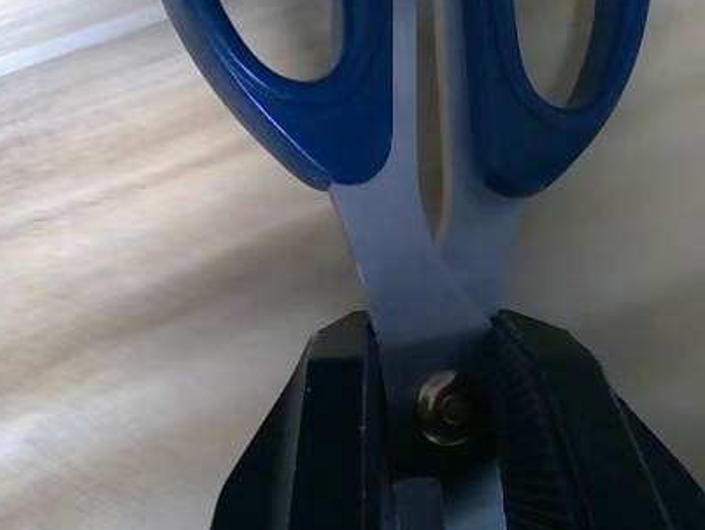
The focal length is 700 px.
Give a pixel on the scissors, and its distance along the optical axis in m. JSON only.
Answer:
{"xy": [405, 46], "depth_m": 0.095}

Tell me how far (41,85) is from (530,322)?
0.096m

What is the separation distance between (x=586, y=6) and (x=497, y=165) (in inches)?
1.94

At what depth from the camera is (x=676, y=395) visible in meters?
0.105

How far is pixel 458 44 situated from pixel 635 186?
0.041m

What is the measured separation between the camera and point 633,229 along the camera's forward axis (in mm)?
111

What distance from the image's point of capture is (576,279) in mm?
108

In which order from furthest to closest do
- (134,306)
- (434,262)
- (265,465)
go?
(134,306), (434,262), (265,465)

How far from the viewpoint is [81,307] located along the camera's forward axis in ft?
0.375

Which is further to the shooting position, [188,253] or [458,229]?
[188,253]

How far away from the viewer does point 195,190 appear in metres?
0.118

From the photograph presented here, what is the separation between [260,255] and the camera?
0.374 feet

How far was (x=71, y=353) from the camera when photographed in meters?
0.112

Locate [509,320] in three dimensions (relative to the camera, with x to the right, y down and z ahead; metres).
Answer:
(0.021, 0.007, 0.090)

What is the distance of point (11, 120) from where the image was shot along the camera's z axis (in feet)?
0.406

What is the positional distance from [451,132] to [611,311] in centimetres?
3.9

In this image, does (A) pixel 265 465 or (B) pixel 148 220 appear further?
(B) pixel 148 220

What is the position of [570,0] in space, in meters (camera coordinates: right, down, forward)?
(0.039, -0.047, 0.121)
